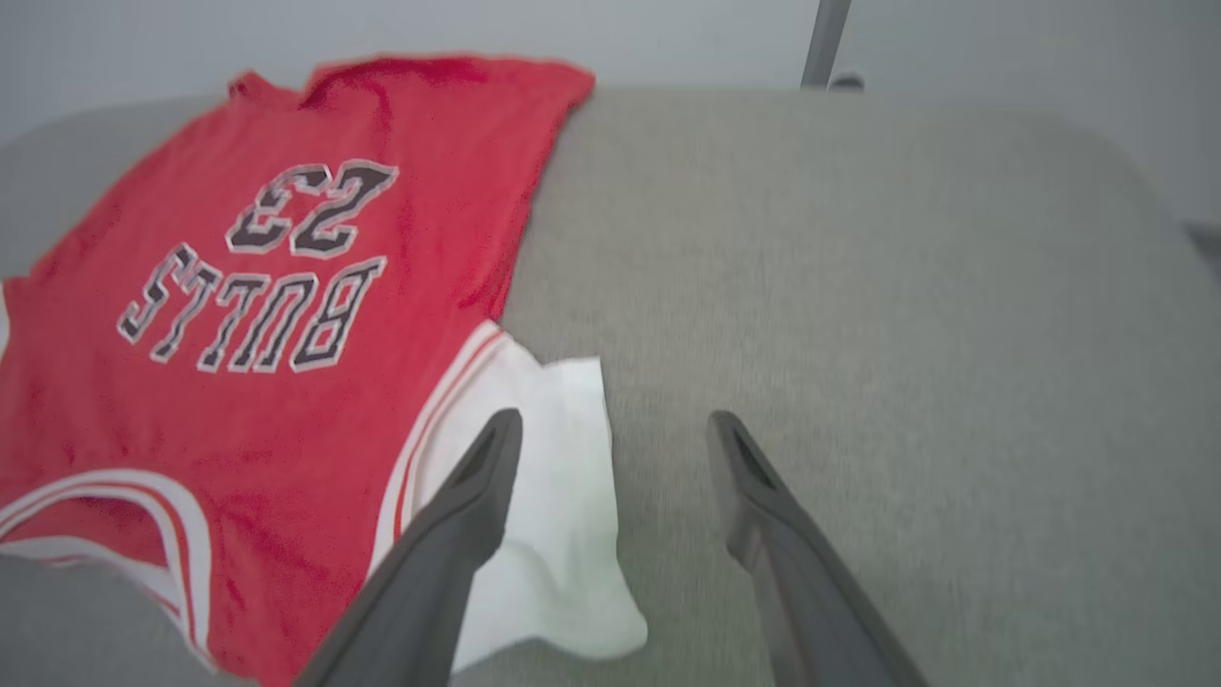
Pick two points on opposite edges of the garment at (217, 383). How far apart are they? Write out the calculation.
Physical span ~ 39.1 cm
Edge pixels: (110, 563), (412, 59)
Span in the image = sqrt((412 - 110)**2 + (563 - 59)**2) = 588 px
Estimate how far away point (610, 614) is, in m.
0.18
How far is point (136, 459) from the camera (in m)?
0.23
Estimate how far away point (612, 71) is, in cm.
56.8
